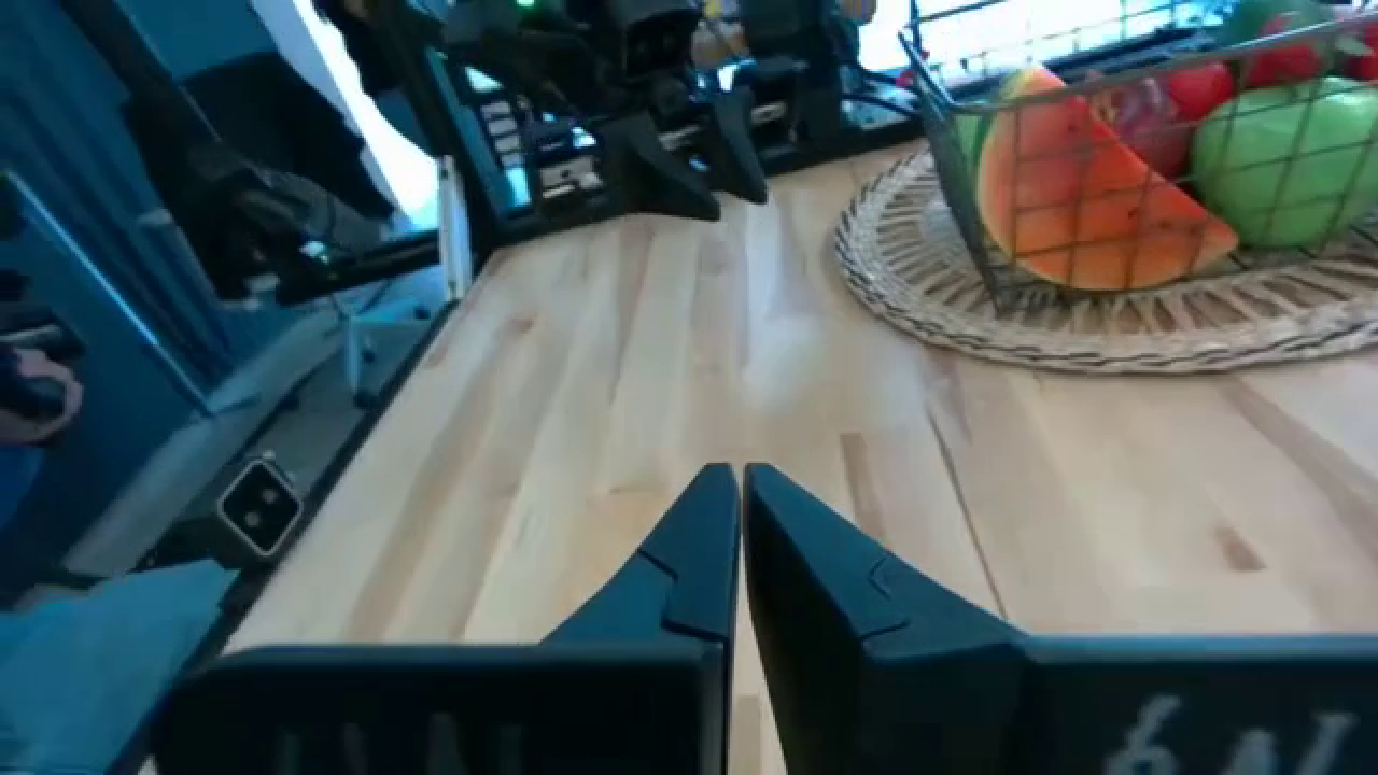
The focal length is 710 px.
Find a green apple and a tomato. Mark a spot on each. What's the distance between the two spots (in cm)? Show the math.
Green apple: pixel (1314, 192), depth ≈ 31.8 cm
Tomato: pixel (1198, 87), depth ≈ 33.4 cm
Difference across the image ≈ 6.9 cm
Depth difference = 33.4 - 31.8 = 1.6 cm
Straight-line distance = sqrt(difference across the image^2 + depth difference^2) = sqrt(6.9^2 + 1.6^2) = 7.1 cm
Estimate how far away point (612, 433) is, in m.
0.41
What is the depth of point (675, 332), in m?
0.48
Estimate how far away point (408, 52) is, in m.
0.61
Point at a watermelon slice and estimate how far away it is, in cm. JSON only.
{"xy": [1092, 222], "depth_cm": 33.9}
